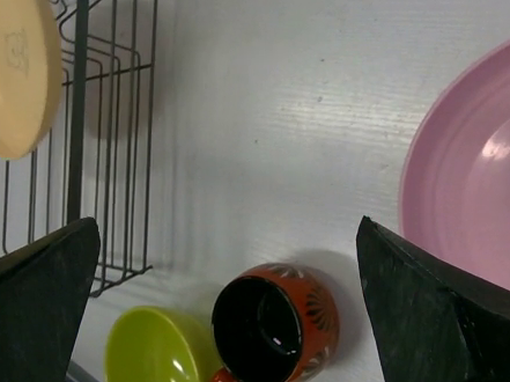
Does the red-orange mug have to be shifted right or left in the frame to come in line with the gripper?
left

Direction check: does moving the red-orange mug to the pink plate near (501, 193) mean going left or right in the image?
right

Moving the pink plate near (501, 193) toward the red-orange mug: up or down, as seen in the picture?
down

